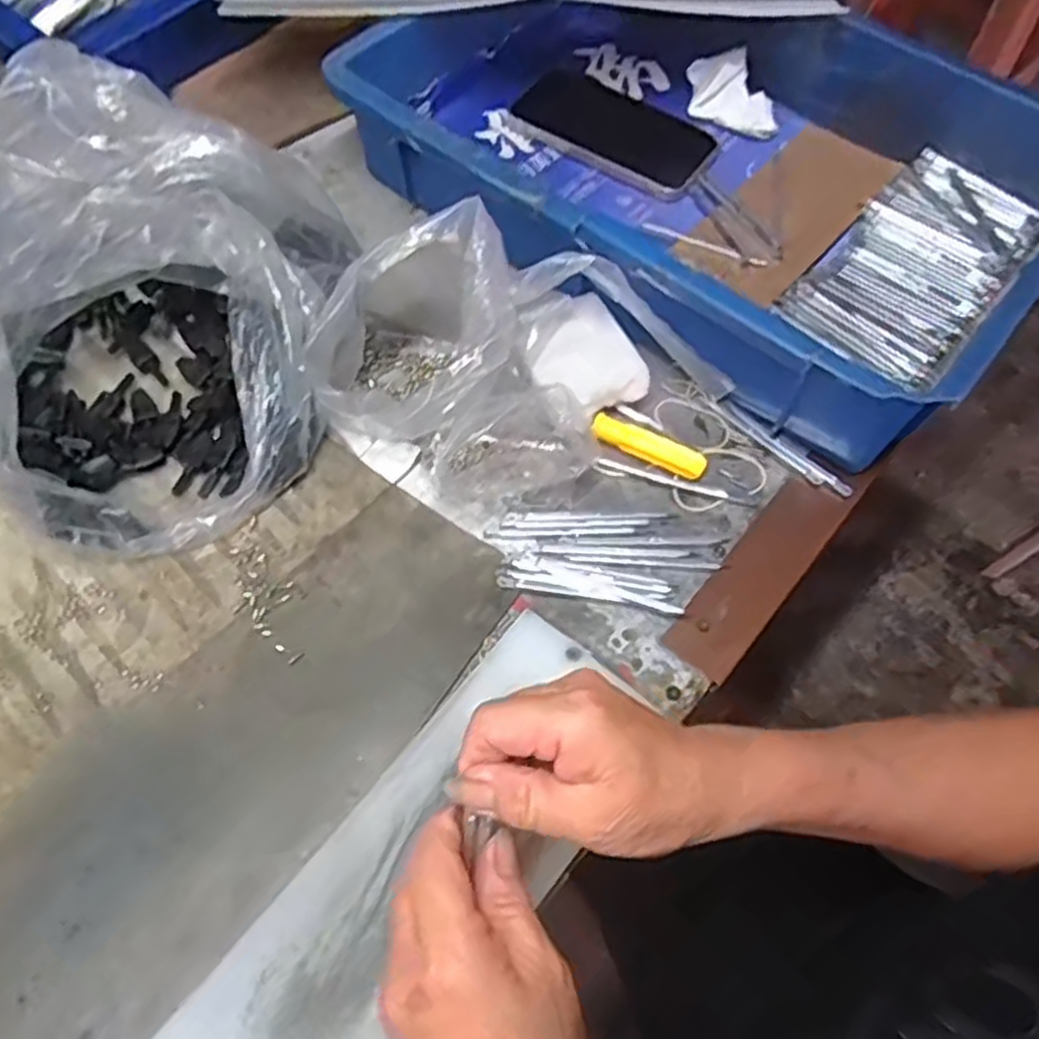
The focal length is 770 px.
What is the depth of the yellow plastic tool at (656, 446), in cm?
45.4
